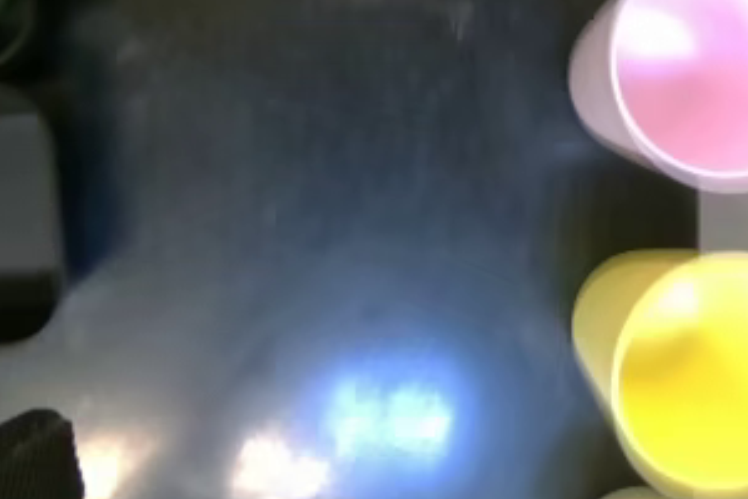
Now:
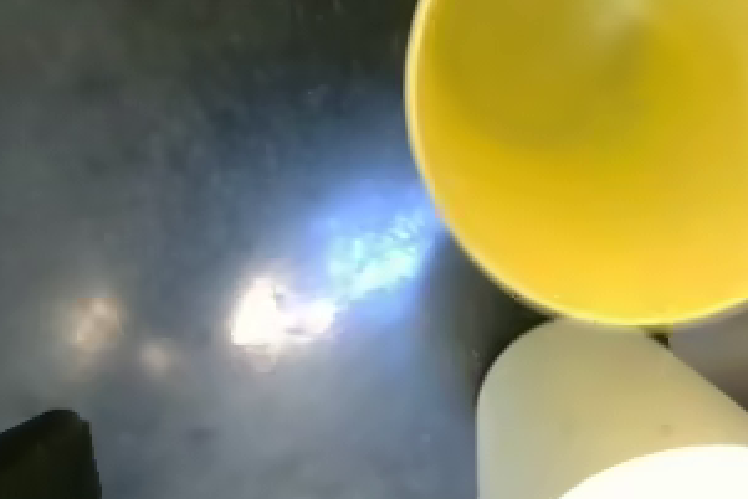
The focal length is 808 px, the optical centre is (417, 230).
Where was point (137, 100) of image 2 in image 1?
[387, 350]
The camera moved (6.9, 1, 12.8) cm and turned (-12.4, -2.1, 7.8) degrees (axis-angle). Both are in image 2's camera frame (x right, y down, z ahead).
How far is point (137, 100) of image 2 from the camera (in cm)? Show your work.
Match in image 1: (387, 350)
Lens distortion: small
Corrected for the turn = (387, 350) rotated by (12.4, 2.1, -7.8) degrees = (421, 176)
Disparity in x = 421 − 137 = 284 px
Pixels from centre = 421 − 417 = 4 px
Depth = (focal length × move right − pixels from centre × move ahead) / disparity = (808 × 6.9 − 4 × 12.8) / 284 = (5575.2 − 51.2) / 284 = 5524 / 284 = 19.5 cm
